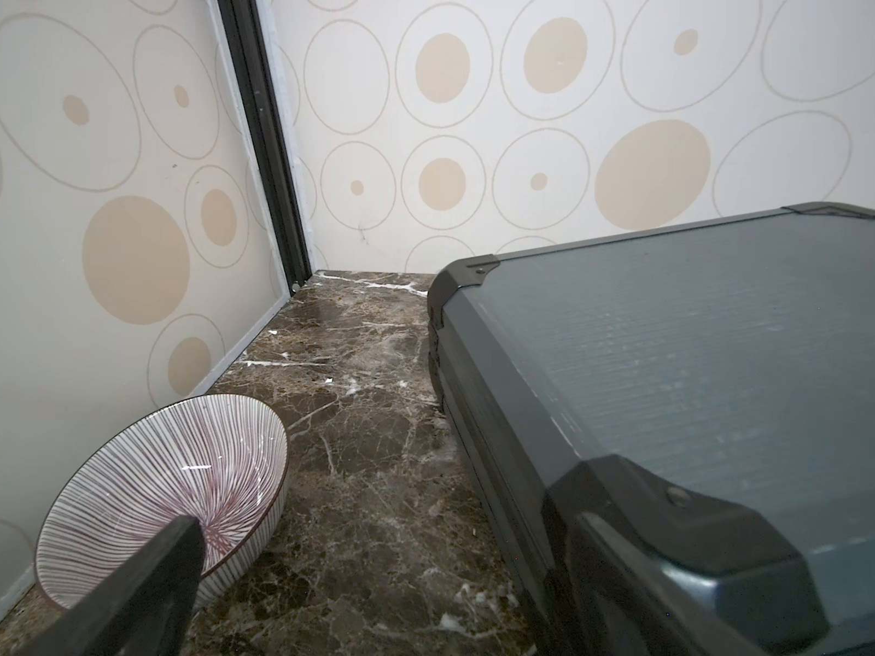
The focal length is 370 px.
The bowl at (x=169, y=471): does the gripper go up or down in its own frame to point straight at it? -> down
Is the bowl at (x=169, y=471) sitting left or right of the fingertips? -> left
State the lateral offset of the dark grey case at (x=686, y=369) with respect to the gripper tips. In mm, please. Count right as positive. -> 126
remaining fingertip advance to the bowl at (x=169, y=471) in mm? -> 103
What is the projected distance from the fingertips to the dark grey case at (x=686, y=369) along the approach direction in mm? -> 66
